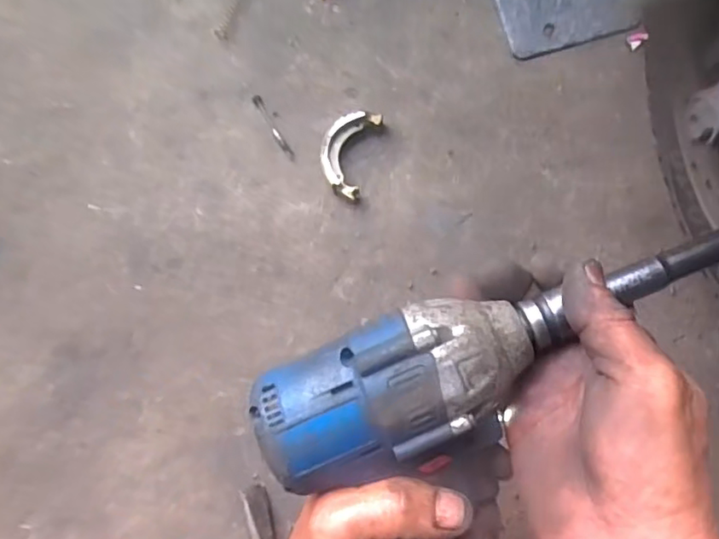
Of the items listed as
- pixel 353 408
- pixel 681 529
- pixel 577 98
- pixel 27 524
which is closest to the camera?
pixel 681 529

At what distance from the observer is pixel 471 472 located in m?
0.27

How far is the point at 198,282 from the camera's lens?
1.498ft

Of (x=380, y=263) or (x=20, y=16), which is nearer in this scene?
(x=380, y=263)

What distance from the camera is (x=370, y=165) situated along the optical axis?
1.548ft

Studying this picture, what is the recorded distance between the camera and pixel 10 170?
0.48 meters

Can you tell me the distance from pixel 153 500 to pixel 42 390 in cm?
11.4

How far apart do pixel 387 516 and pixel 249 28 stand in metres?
0.41

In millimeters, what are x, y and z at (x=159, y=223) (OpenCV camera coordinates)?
(-153, -35, 471)

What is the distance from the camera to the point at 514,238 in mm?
452

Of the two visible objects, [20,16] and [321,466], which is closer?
[321,466]

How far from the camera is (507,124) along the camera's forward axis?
1.554 ft

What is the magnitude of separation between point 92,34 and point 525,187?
37.3cm

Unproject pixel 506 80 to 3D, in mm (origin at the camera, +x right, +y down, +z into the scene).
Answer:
(121, -155, 481)

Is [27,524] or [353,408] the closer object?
[353,408]

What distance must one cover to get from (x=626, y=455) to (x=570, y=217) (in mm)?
281

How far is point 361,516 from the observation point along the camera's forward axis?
239 mm

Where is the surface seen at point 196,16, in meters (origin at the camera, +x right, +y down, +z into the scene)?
(-0.135, -0.210, 0.507)

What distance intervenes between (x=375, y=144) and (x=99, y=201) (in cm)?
21.9

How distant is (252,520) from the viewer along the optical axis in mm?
401

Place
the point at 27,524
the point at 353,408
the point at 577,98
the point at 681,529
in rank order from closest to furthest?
the point at 681,529, the point at 353,408, the point at 27,524, the point at 577,98

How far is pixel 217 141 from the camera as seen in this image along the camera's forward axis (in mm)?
482

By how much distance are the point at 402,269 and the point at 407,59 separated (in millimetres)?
178
